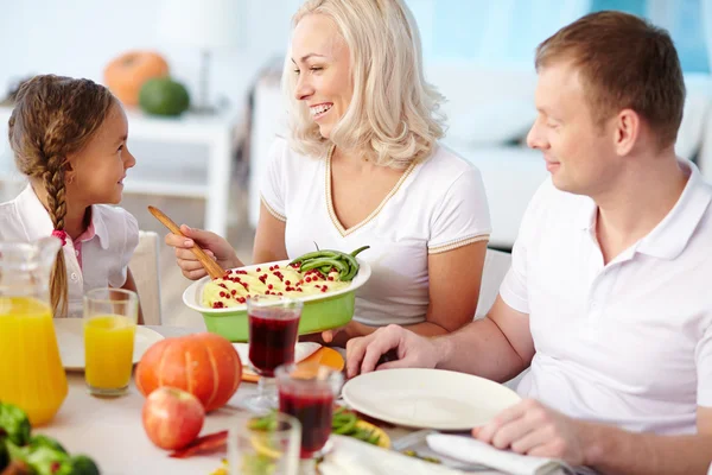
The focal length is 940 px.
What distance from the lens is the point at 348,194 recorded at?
2.11 meters

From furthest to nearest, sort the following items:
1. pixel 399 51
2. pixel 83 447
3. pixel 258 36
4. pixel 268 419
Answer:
pixel 258 36 → pixel 399 51 → pixel 83 447 → pixel 268 419

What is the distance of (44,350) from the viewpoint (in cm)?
124

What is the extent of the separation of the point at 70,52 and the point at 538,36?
9.66 ft

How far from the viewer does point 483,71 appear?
216 inches

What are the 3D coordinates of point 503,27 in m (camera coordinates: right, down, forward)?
(0.89, -1.26, 5.64)

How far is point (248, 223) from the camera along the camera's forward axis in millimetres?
5574

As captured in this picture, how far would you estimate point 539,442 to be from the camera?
1222 mm

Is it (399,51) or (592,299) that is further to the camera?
(399,51)

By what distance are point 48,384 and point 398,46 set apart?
112cm

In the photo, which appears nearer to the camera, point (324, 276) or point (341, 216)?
point (324, 276)

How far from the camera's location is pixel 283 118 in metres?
2.25

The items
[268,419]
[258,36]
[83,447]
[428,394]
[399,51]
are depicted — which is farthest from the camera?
[258,36]

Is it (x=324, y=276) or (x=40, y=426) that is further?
(x=324, y=276)

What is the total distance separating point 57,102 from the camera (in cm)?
190

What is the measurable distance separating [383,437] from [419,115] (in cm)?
102

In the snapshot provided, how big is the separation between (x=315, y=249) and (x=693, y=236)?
35.0 inches

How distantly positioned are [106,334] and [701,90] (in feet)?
15.0

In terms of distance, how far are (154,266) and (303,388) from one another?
1160mm

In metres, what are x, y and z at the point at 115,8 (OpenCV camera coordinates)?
(-1.52, -1.44, 5.94)

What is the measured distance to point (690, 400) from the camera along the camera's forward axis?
1.50 meters

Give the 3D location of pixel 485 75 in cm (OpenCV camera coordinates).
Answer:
(76, -94, 548)

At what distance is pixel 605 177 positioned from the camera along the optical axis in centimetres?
148
